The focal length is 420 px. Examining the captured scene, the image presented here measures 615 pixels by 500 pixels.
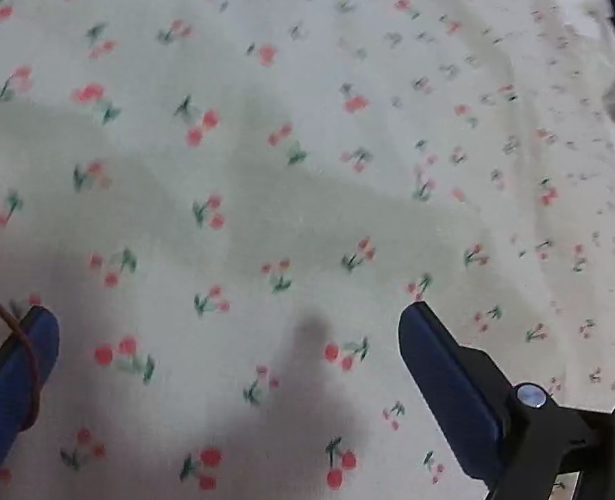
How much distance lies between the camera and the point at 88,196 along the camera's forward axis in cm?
12.0

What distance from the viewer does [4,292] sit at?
0.099 meters

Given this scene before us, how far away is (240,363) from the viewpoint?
0.134 m

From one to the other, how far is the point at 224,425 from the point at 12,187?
3.95 inches

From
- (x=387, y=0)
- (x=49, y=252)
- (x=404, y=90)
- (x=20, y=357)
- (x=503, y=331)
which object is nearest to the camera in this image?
(x=20, y=357)

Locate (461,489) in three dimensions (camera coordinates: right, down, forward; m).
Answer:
(0.070, 0.103, 0.153)

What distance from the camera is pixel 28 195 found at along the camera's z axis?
110 mm

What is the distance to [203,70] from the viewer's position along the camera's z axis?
14.4cm

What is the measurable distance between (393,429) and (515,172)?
171 mm

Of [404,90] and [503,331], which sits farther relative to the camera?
[404,90]

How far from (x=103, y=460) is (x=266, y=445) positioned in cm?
5.1

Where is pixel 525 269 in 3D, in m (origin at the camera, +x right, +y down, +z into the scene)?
(0.119, 0.014, 0.208)

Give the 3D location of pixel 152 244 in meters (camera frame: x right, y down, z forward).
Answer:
(-0.049, -0.001, 0.129)

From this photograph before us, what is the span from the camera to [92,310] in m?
0.114

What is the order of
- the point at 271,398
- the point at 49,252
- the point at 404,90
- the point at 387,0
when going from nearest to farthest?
1. the point at 49,252
2. the point at 271,398
3. the point at 404,90
4. the point at 387,0

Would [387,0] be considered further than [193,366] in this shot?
Yes

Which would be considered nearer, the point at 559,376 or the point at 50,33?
the point at 50,33

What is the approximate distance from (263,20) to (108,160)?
10.0 centimetres

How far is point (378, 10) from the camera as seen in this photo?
0.227 m

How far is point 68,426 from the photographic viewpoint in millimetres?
99

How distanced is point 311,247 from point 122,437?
93 millimetres

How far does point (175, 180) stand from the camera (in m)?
0.133

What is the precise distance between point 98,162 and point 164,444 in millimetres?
91
